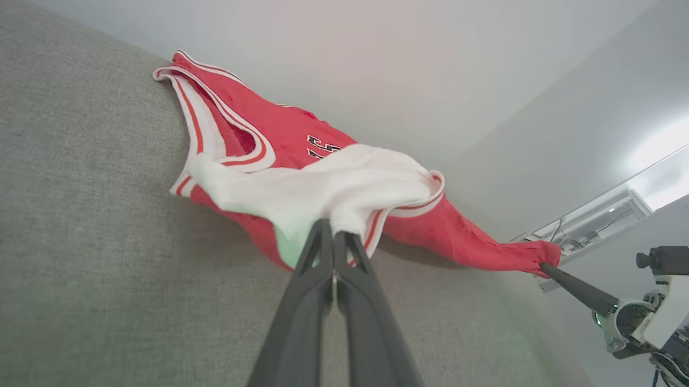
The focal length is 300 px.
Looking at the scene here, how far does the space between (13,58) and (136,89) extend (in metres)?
0.073

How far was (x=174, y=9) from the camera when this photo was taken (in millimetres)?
356

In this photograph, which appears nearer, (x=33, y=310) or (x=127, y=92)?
(x=33, y=310)

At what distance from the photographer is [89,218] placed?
15.0 centimetres

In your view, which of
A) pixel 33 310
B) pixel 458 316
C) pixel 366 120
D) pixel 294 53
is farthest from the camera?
pixel 366 120

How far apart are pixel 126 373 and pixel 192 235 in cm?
7.4

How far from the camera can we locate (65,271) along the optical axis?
13.1 cm

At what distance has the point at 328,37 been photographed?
0.430 metres

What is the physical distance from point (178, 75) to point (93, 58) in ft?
0.203

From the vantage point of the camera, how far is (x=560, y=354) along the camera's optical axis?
45.6cm

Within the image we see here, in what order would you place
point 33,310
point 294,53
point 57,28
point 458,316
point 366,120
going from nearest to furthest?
point 33,310
point 57,28
point 458,316
point 294,53
point 366,120

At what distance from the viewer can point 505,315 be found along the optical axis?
400 millimetres

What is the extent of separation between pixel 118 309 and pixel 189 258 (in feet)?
0.138

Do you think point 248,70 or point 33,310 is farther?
point 248,70

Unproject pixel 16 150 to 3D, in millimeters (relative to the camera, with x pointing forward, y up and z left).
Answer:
(146, 22, 173)

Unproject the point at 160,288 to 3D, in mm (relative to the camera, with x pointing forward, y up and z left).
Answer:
(152, -49, 94)

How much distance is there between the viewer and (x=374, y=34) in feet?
1.447

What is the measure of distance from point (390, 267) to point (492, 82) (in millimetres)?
449

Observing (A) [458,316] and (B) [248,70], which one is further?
(B) [248,70]

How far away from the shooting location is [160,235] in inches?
6.59

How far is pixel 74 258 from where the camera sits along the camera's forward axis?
0.447 ft

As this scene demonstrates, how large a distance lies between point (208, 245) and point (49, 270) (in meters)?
0.074

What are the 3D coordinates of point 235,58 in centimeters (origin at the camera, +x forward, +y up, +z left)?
(42.6, 19.8, 16.0)
